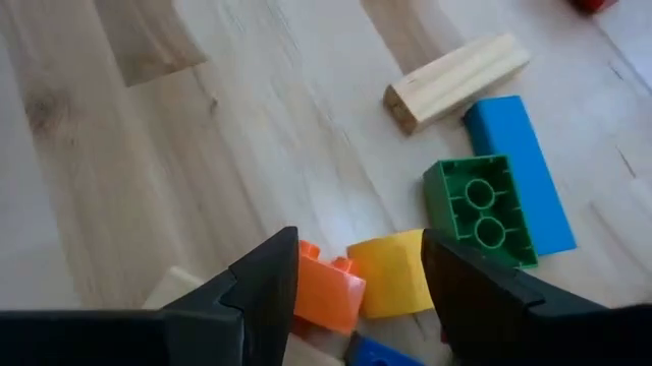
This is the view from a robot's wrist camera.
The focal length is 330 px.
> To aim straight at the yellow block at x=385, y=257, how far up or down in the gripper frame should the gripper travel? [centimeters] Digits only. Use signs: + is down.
1.5
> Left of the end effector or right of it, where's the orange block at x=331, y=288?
left
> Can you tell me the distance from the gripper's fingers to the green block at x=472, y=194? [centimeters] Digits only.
6.2
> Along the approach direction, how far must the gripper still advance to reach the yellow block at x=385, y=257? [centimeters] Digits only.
1.4
